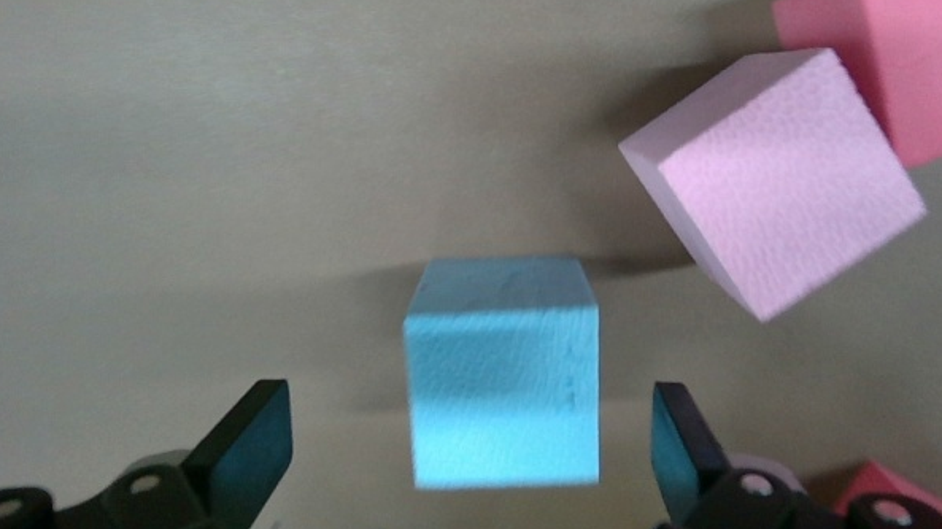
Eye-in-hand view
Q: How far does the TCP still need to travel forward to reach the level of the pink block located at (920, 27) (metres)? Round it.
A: about 0.02 m
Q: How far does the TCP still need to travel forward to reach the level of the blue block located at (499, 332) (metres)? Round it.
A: about 0.02 m
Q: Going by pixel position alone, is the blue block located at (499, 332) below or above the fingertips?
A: above
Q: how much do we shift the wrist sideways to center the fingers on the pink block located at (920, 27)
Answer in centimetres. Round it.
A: right 13 cm
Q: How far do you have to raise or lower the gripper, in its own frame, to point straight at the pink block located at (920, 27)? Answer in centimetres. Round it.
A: up 11 cm
